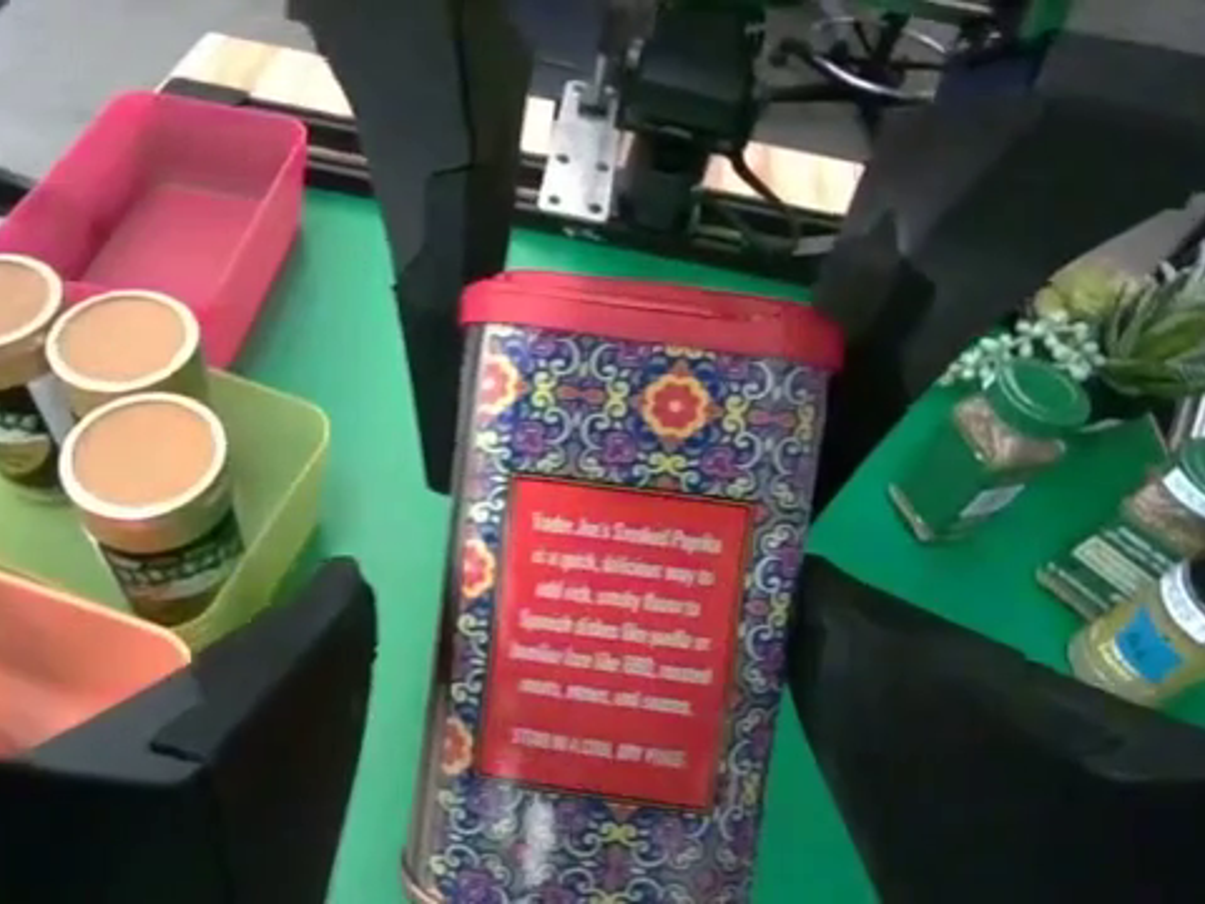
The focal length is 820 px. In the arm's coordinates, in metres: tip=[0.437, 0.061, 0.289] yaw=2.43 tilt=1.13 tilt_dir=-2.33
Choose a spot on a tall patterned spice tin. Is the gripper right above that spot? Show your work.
Tall patterned spice tin: at (623, 606)
Where the gripper would land: (574, 601)
Gap right in the picture ≈ 0.004 m
Gap up in the picture ≈ -0.009 m
Picture right, in the arm's axes = (cos(yaw), sin(yaw)) = (cos(2.43), sin(2.43)) = (-0.757, 0.653)
Picture up, in the arm's axes = (-sin(yaw), cos(yaw)) = (-0.653, -0.757)
Move = gap right · picture right + gap up · picture up = 0.004 · (-0.757, 0.653) + (-0.009) · (-0.653, -0.757) = (0.003, 0.009) m
New position = tip + move = (0.437, 0.061) + (0.003, 0.009) = (0.440, 0.070) m
Length of the move = √(0.003² + 0.009²) = 0.009 m
Lined up (within 0.02 m)? 0.009 < 0.02, so yes
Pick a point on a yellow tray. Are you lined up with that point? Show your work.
Yellow tray: at (279, 450)
Where the gripper would land: (574, 601)
Gap right in the picture ≈ -0.102 m
Gap up in the picture ≈ 0.226 m
Picture right, in the arm's axes = (cos(yaw), sin(yaw)) = (cos(2.43), sin(2.43)) = (-0.757, 0.653)
Picture up, in the arm's axes = (-sin(yaw), cos(yaw)) = (-0.653, -0.757)
Move = gap right · picture right + gap up · picture up = -0.102 · (-0.757, 0.653) + 0.226 · (-0.653, -0.757) = (-0.070, -0.238) m
New position = tip + move = (0.437, 0.061) + (-0.070, -0.238) = (0.367, -0.177) m
Length of the move = √((-0.070)² + (-0.238)²) = 0.248 m
Lined up (within 0.02 m)? 0.248 ≥ 0.02, so no
